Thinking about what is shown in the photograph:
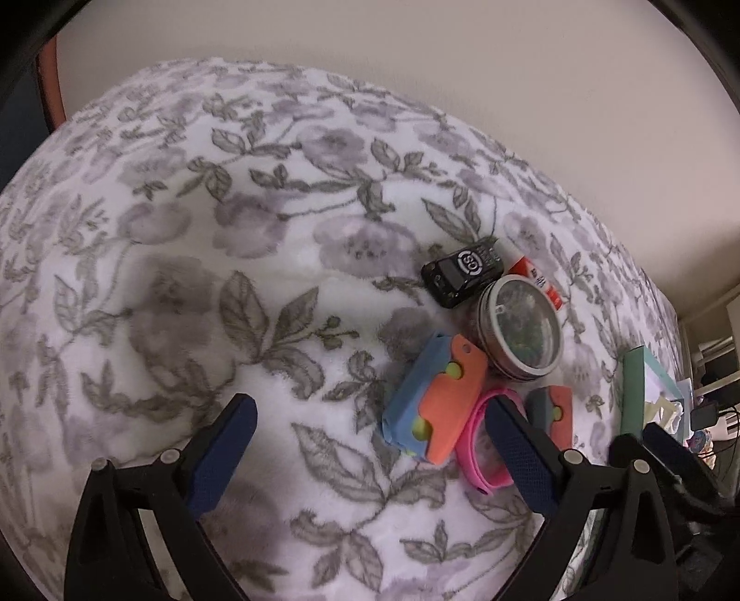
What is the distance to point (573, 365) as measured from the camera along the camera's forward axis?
7.84 inches

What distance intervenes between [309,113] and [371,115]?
0.229 ft

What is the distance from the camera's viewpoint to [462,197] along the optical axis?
231 mm

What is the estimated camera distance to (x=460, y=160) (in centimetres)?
26.2

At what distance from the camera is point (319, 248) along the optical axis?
0.175 metres

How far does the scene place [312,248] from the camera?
174mm

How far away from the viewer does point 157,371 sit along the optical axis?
122mm

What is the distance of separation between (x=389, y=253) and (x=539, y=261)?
15.6 centimetres

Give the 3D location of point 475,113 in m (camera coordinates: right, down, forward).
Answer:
(0.150, -0.288, 0.304)

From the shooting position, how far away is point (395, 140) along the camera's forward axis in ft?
0.806

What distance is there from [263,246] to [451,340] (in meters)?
0.126

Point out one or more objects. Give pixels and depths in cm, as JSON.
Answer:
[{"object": "blanket", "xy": [184, 230], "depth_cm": 15.6}]

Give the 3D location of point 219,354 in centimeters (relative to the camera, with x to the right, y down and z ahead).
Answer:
(-7.9, 1.9, 13.5)

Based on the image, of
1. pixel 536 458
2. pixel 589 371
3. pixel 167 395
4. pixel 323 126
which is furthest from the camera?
pixel 323 126

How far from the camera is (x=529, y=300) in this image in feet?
0.559

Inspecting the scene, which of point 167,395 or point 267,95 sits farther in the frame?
point 267,95

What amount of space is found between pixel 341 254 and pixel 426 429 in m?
0.116

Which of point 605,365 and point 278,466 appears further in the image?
point 605,365
